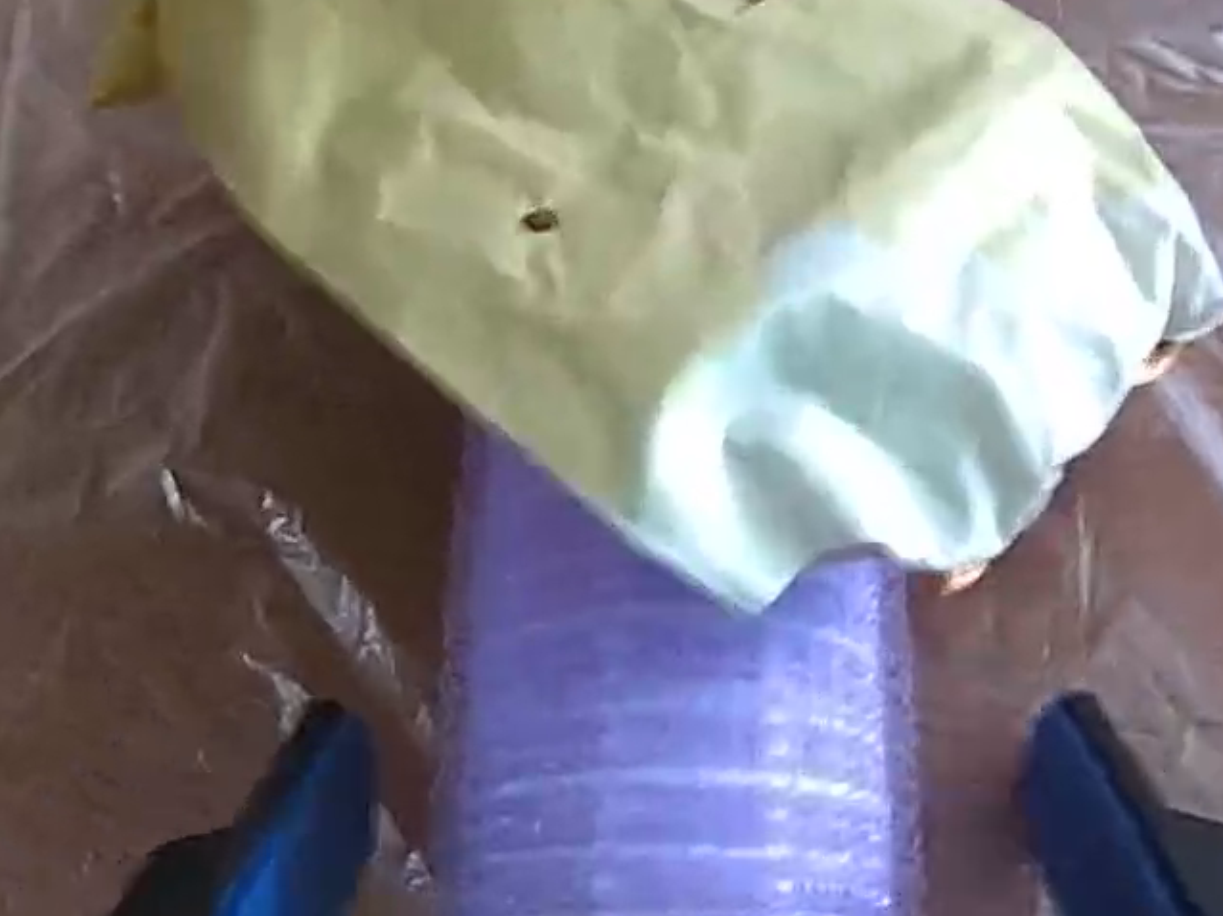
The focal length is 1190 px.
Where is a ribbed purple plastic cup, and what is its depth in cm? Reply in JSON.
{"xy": [681, 778], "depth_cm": 9.0}
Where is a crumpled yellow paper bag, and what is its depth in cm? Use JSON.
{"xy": [652, 204], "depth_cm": 9.5}
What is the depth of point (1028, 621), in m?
0.131
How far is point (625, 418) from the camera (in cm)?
8.4
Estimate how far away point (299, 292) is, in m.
0.171
